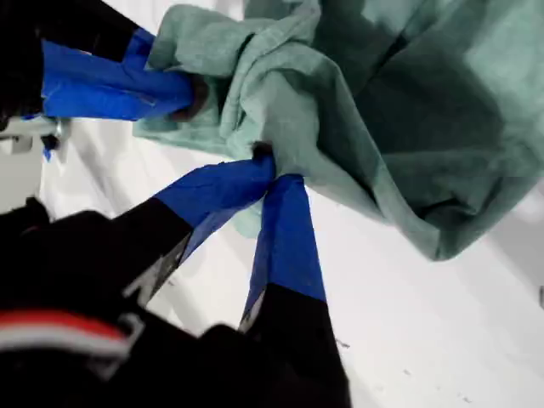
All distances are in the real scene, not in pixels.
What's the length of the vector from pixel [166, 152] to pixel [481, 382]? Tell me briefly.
Around 406 mm, point to point.
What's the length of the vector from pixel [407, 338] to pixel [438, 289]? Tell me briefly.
Around 49 mm, point to point.
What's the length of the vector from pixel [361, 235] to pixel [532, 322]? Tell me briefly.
Around 117 mm, point to point.
